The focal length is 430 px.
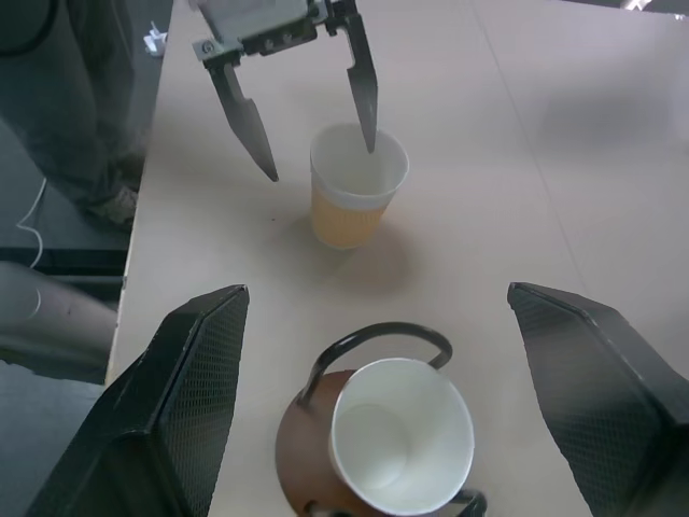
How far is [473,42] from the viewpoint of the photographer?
21.24 inches

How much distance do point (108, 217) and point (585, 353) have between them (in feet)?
4.06

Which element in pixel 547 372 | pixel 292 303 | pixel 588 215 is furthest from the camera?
pixel 588 215

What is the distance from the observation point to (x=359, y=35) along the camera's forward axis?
23.1 centimetres

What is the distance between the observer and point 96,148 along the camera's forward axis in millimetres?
958

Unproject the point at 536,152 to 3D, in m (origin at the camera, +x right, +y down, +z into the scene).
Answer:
(0.212, -0.113, 0.454)

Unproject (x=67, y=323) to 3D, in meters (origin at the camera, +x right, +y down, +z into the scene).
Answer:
(-0.261, 0.063, 0.403)

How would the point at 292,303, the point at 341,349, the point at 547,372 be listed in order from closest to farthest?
the point at 547,372, the point at 341,349, the point at 292,303

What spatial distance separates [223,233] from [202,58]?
156 millimetres

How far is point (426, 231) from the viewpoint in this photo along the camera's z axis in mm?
377

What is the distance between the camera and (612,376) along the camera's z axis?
0.219 ft

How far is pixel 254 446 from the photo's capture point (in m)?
0.27

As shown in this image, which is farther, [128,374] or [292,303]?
[292,303]

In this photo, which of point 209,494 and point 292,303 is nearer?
point 209,494

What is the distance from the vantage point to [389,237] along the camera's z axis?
368 mm

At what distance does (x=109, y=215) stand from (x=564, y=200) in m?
1.08

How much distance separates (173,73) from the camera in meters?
0.42

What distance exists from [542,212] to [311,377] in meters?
0.29

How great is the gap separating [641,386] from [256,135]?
9.31 inches

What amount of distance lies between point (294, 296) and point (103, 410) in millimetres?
271

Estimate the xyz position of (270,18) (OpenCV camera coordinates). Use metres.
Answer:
(-0.033, -0.116, 0.204)

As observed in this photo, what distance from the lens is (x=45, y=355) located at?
0.40 m
